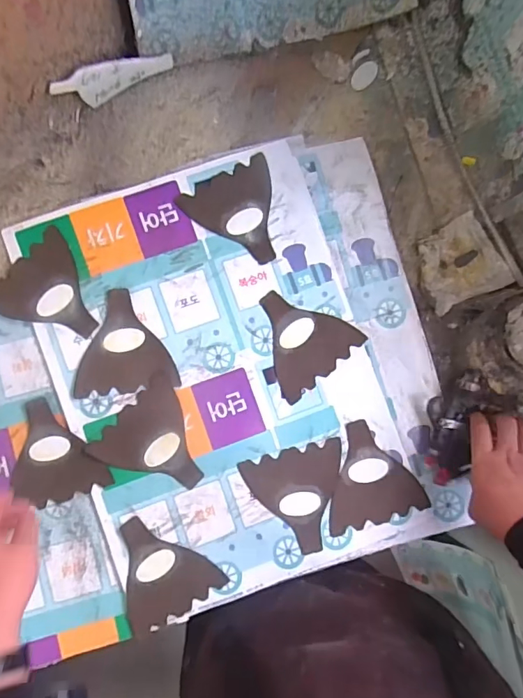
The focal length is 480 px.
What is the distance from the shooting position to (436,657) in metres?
0.45

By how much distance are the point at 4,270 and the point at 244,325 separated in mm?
303

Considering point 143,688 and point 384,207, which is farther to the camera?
point 143,688

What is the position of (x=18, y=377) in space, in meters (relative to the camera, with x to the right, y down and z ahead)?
(-0.297, 0.035, 0.582)

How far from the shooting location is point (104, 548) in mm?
571

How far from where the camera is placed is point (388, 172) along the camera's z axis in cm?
62.5

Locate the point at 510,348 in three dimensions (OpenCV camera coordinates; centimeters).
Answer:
(25.9, 0.0, 49.6)

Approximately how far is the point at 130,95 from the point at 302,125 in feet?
0.74

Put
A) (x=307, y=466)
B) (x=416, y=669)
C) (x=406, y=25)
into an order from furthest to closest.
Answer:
1. (x=406, y=25)
2. (x=307, y=466)
3. (x=416, y=669)

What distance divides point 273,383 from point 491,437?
0.25m

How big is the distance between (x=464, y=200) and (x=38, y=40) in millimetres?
531

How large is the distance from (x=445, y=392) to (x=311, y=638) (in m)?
0.32

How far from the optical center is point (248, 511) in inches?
22.69

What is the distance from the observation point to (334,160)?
0.62m

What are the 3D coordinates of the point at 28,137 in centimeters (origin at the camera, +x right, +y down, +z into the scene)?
(-27.7, -25.2, 56.7)

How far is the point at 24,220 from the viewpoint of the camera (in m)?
0.59

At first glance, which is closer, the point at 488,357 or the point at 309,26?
the point at 488,357

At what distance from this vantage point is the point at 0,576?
1.363 ft

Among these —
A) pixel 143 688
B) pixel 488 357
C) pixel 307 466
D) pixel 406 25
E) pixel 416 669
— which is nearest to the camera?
pixel 416 669

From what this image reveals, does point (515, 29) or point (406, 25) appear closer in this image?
point (515, 29)

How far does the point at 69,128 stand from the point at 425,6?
0.49 meters

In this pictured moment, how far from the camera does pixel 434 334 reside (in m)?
0.60

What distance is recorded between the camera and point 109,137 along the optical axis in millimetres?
614
